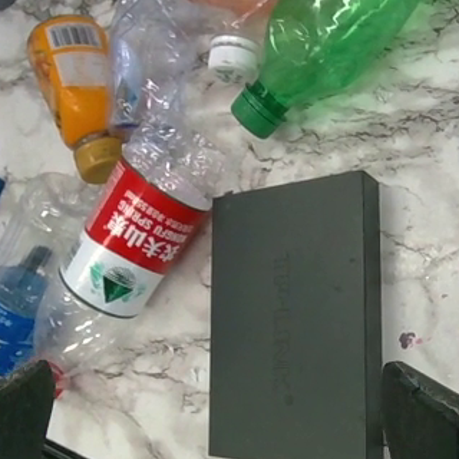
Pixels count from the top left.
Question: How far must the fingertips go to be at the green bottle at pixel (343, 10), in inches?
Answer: approx 8.8 in

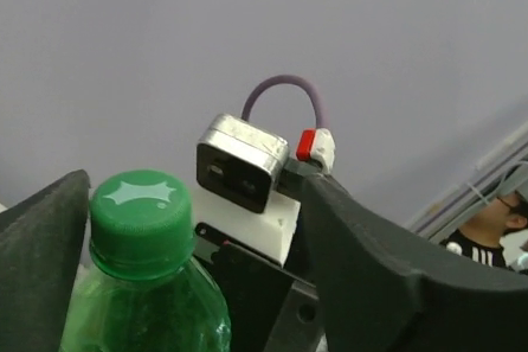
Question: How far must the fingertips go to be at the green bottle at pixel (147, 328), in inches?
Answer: approx 2.0 in

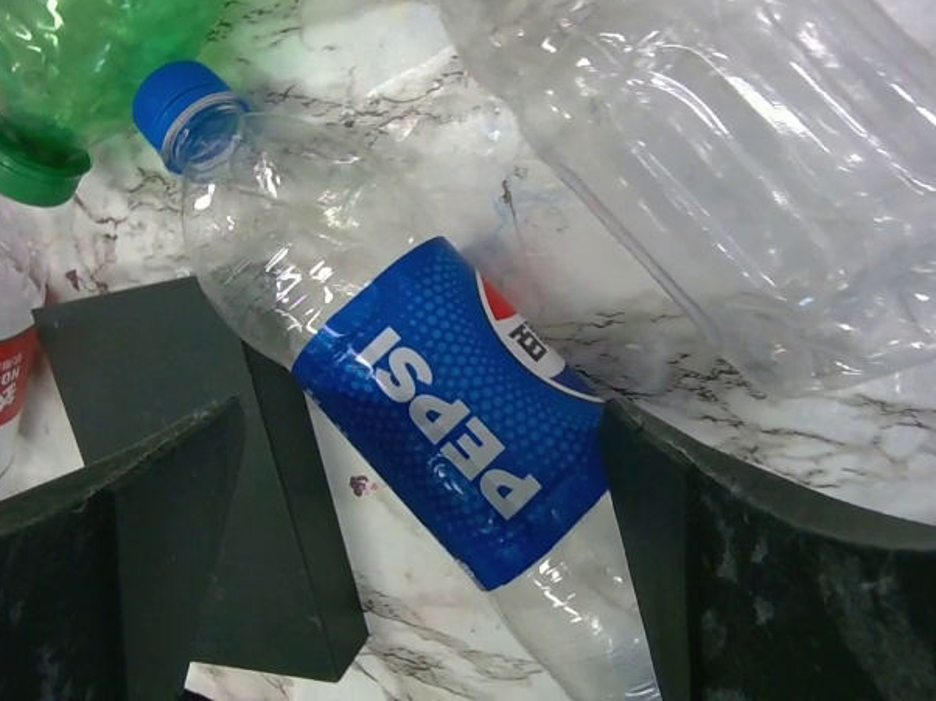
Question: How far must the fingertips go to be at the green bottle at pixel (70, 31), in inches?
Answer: approx 5.5 in

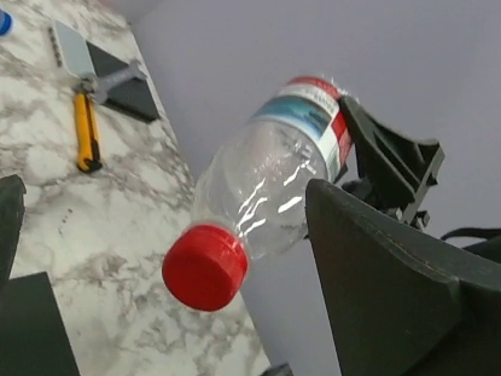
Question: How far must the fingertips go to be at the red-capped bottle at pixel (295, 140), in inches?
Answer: approx 4.8 in

